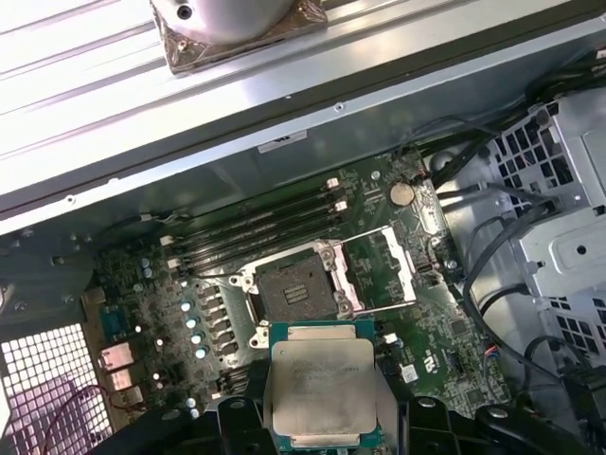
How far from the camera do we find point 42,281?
22.9 centimetres

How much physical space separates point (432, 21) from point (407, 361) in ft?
1.010

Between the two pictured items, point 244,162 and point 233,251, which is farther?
point 233,251

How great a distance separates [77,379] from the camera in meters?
0.264

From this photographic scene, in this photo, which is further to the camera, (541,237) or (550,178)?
(550,178)

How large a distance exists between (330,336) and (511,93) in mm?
241

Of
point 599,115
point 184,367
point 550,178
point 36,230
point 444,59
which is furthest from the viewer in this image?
point 184,367

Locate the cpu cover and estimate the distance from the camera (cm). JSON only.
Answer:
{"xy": [406, 268], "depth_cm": 27.7}

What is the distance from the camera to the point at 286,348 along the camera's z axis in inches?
6.29

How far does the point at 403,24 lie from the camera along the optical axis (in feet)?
1.152

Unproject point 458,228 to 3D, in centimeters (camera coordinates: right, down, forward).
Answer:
(14.2, -0.2, 33.6)

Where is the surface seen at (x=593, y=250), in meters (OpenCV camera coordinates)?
(0.188, 0.012, 0.239)

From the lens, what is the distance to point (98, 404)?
0.276 meters

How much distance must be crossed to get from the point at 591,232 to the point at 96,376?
36.5 cm

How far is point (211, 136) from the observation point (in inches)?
7.10

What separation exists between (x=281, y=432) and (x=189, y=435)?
0.064 m

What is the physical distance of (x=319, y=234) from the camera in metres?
0.325

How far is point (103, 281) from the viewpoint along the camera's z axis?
320mm
